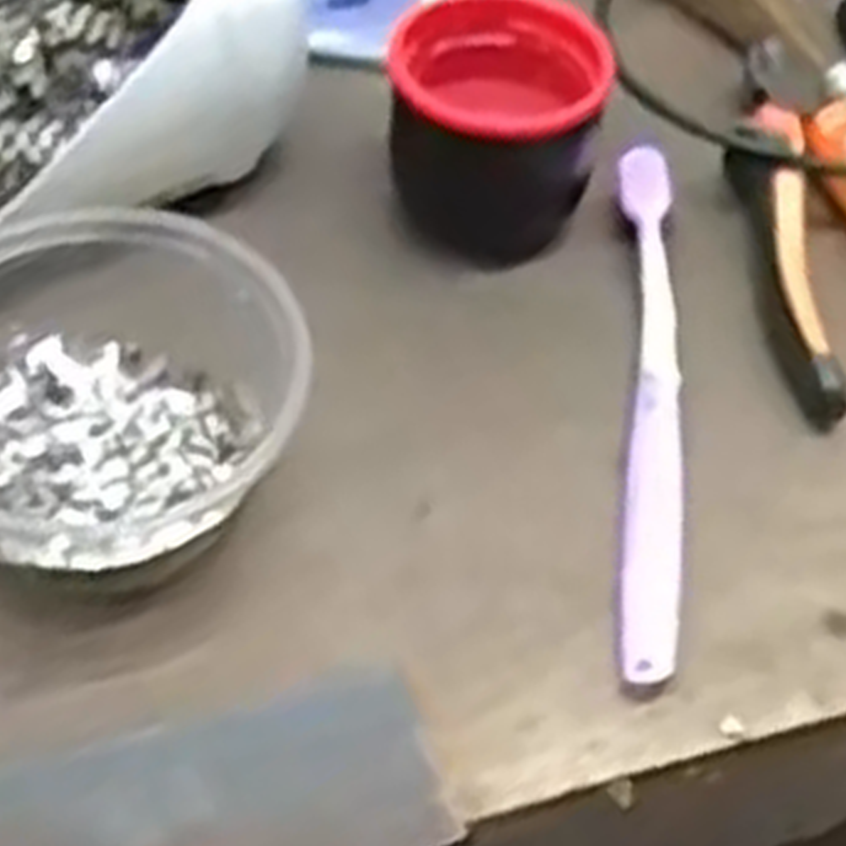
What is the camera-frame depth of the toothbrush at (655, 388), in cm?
51.7
